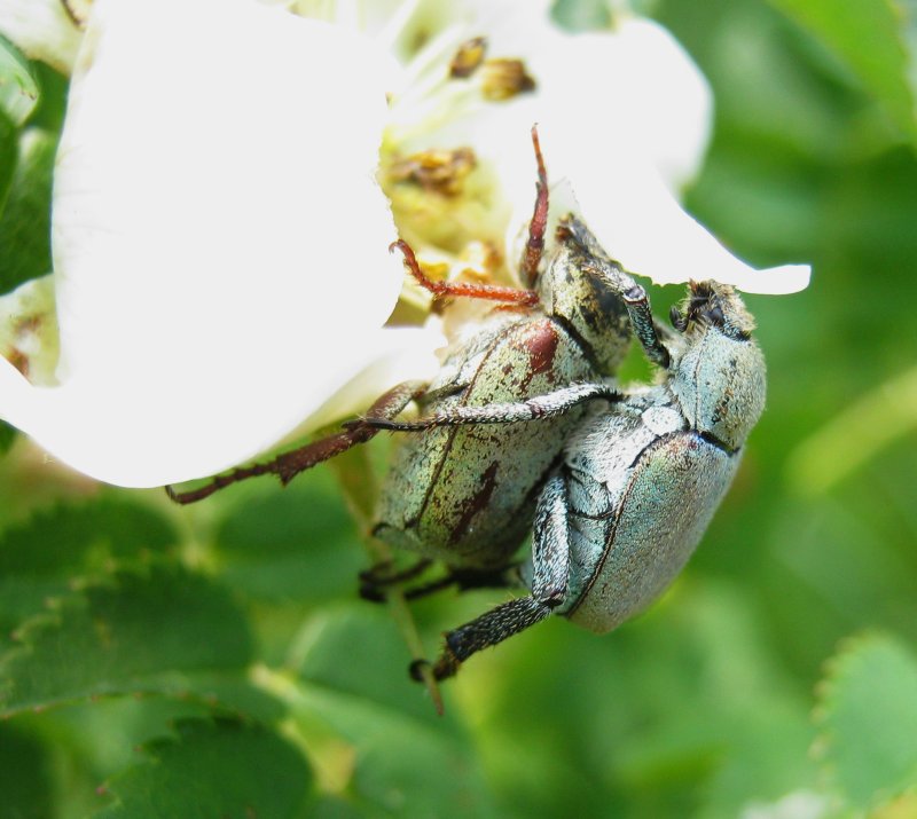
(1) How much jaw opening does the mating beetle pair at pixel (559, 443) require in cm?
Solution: 1.2 cm
